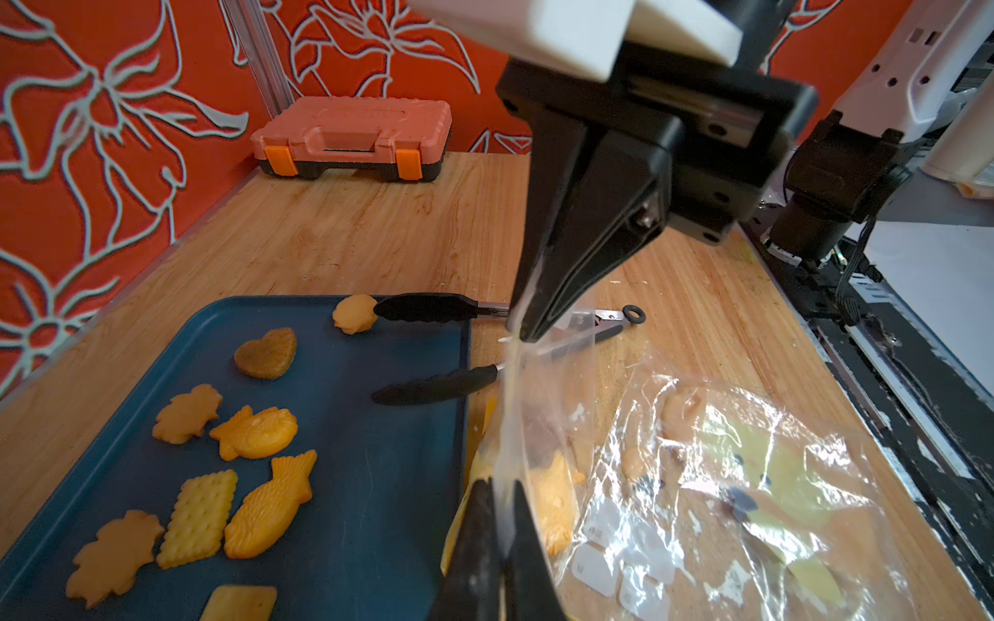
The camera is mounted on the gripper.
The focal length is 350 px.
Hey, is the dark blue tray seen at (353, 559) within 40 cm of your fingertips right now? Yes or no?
Yes
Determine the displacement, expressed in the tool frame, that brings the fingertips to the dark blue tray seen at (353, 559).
Left: 9.2 cm, down: 14.2 cm and forward: 6.1 cm
